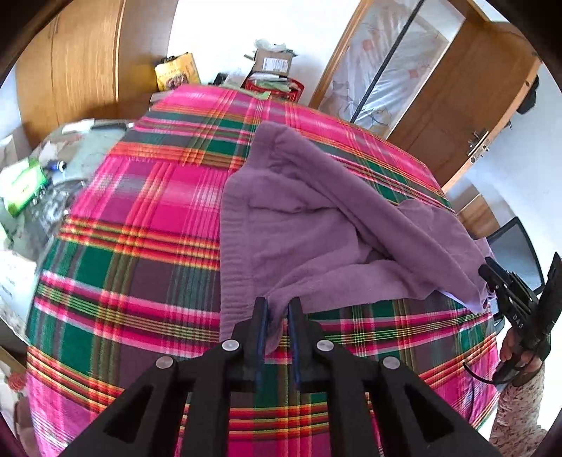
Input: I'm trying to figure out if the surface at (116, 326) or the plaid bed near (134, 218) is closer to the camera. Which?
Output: the surface at (116, 326)
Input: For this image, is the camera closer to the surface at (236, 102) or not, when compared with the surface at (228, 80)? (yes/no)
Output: yes
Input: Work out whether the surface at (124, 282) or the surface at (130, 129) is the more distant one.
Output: the surface at (130, 129)
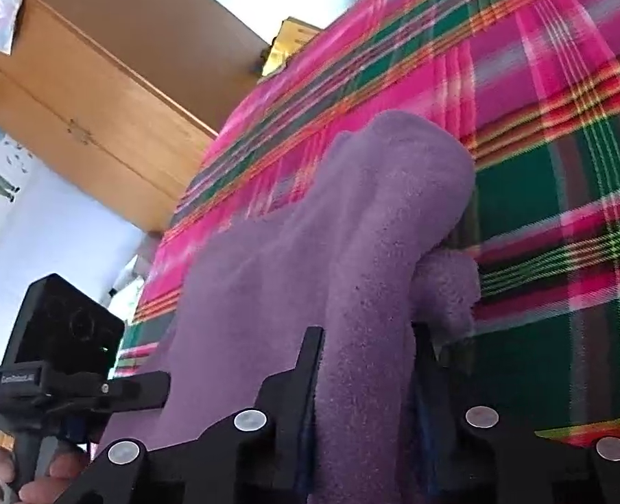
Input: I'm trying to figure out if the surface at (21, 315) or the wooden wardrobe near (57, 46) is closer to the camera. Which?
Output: the surface at (21, 315)
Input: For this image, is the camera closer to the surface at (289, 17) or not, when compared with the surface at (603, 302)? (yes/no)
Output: no
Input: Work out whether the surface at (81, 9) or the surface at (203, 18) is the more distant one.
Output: the surface at (203, 18)
